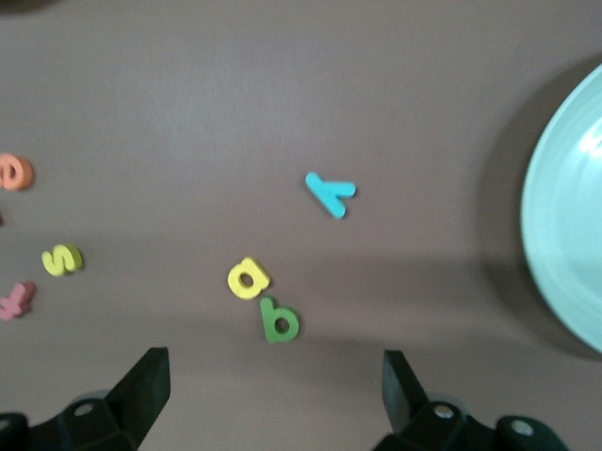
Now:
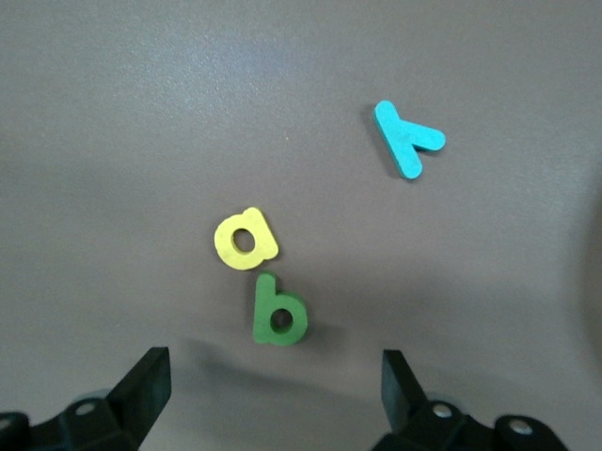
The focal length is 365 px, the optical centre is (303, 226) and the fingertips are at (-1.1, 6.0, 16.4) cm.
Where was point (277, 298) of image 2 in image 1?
[276, 311]
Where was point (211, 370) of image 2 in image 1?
[245, 366]
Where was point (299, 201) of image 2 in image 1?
[275, 246]
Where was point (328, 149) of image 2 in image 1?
[285, 210]
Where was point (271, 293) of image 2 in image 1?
[271, 309]
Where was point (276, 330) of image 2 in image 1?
[279, 332]
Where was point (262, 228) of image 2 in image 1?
[255, 270]
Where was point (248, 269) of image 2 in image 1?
[253, 297]
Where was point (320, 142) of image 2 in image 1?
[278, 206]
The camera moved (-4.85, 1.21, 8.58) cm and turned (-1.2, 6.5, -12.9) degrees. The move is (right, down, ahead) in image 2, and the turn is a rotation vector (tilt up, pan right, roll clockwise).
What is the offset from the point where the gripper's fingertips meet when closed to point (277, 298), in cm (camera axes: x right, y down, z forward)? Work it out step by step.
Same point in image 1: (276, 311)
Lens distortion: small
With the camera's turn undone = (276, 311) rotated by (1.2, -6.5, 12.9) degrees = (217, 292)
Shift in x = 217 - 277 = -60 px
Pixels from centre = 217 - 303 = -86 px
Depth = (focal length · move right - pixels from centre · move ahead) / shift = (365 · (-4.85) - (-86) · 8.58) / (-60) = (-1770.25 - (-737.88)) / (-60) = -1032.37 / (-60) = 17.2 cm
Right of the camera = (x - centre x) · depth / focal length = (277 - 303) · 17.2 / 365 = -1.2 cm
Down from the camera = (y - centre y) · depth / focal length = (298 - 226) · 17.2 / 365 = 3.4 cm
Offset = (right, down, depth) - fingertips = (-1.2, 3.4, 17.2) - (-1.1, 6.0, 16.4) = (-0.1, -2.6, 0.8) cm
Would closing now pinch that exact spot? no
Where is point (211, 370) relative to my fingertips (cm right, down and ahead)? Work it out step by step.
Same point in image 1: (245, 366)
Lens distortion: small
With the camera's turn undone = (245, 366) rotated by (1.2, -6.5, 12.9) degrees = (173, 340)
Shift in x = 173 - 211 = -38 px
Pixels from centre = 173 - 303 = -130 px
Depth = (focal length · move right - pixels from centre · move ahead) / shift = (365 · (-4.85) - (-130) · 8.58) / (-38) = (-1770.25 - (-1115.4)) / (-38) = -654.85 / (-38) = 17.2 cm
Right of the camera = (x - centre x) · depth / focal length = (211 - 303) · 17.2 / 365 = -4.3 cm
Down from the camera = (y - centre y) · depth / focal length = (370 - 226) · 17.2 / 365 = 6.8 cm
Offset = (right, down, depth) - fingertips = (-4.3, 6.8, 17.2) - (-1.1, 6.0, 16.4) = (-3.2, 0.8, 0.8) cm
Would closing now pinch that exact spot? maybe
